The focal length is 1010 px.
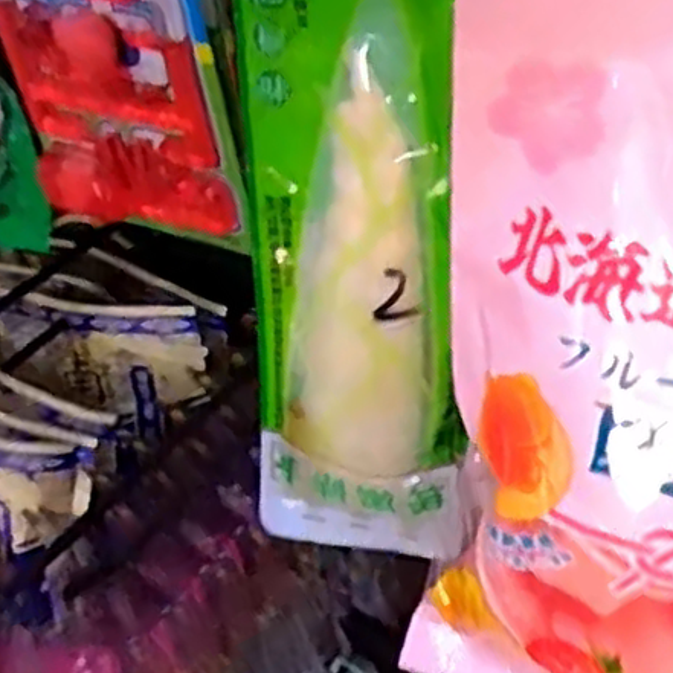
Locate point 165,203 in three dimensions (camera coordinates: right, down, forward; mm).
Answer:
(-66, -52, 407)

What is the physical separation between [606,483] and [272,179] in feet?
0.511

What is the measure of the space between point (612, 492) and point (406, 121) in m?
0.134

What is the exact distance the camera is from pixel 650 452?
230mm

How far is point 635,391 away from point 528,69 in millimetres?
77

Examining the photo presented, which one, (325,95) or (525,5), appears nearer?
(525,5)

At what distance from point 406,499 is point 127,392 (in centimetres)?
26.0

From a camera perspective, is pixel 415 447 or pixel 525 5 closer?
pixel 525 5

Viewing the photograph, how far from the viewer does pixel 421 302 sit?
335 mm

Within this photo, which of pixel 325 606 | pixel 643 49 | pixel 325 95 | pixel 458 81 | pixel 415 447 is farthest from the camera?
pixel 325 606

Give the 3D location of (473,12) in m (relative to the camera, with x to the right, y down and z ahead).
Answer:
(0.029, -0.068, 0.215)

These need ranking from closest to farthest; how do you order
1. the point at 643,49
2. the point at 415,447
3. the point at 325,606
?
1. the point at 643,49
2. the point at 415,447
3. the point at 325,606

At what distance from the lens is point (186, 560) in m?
0.467

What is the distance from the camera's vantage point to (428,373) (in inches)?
13.80

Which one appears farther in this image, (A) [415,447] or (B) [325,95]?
(A) [415,447]

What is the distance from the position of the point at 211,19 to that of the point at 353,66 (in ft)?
0.196

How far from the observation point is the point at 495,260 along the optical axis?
0.245m

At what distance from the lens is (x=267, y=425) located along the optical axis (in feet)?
1.297

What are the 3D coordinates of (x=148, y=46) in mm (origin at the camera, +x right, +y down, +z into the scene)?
(-64, -100, 361)

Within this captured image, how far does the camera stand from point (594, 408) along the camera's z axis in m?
0.232

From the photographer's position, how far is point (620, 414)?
0.754 feet

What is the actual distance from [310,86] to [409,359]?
3.81 inches

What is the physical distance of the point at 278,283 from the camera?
0.358 m
